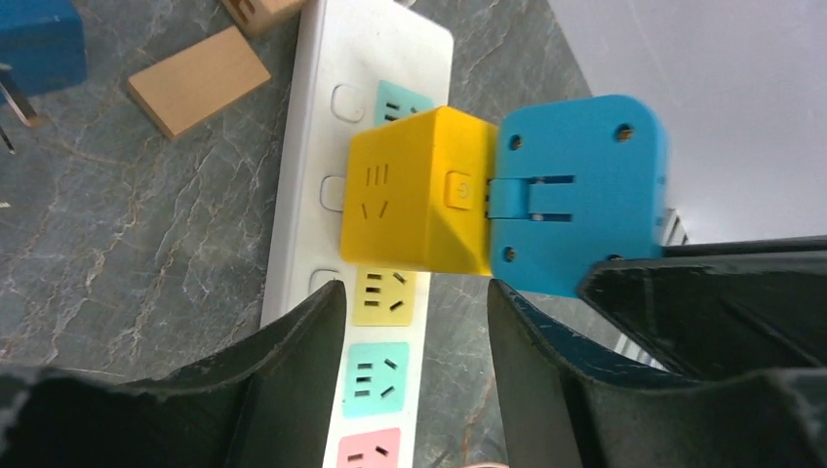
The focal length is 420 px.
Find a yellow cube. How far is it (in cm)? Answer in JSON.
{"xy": [420, 165], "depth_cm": 15.0}
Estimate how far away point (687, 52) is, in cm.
34.5
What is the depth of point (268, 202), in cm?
20.0
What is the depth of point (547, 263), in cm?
13.9
